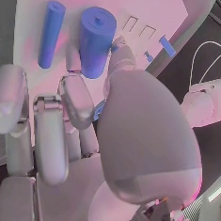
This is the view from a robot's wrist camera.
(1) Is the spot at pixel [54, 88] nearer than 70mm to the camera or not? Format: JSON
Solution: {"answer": false}
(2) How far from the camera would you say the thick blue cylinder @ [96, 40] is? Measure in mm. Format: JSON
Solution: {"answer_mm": 97}
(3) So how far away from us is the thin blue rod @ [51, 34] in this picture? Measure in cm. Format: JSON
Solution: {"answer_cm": 8.5}
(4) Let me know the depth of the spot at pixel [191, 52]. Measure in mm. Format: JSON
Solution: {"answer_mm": 640}
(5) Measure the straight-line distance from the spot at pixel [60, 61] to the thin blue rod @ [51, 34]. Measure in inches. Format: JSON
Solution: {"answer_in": 1.9}
